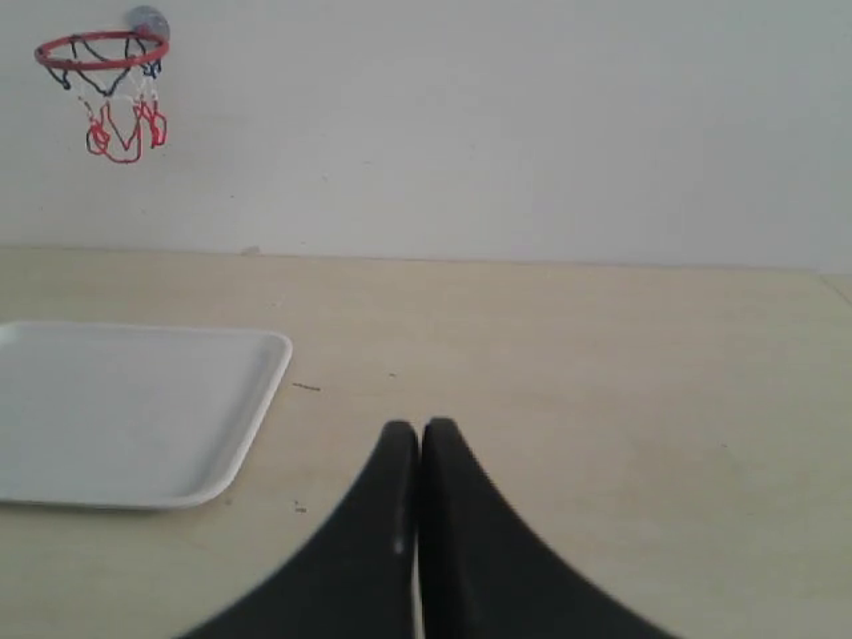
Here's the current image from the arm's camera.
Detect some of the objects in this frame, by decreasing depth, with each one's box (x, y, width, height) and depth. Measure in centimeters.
1. red basketball hoop: [35, 29, 134, 135], 52.0 cm
2. white tray: [0, 322, 292, 187], 46.0 cm

